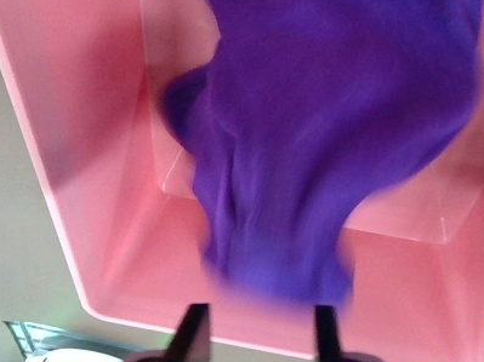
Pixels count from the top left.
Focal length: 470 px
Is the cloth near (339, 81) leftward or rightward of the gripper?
Right.

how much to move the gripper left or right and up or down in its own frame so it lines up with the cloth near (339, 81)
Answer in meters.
Right 0.031 meters, up 0.090 meters.

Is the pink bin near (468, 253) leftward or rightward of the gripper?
Right.

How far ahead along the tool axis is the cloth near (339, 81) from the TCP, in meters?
0.061 meters.

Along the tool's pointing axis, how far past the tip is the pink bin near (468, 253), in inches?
5.5 inches.

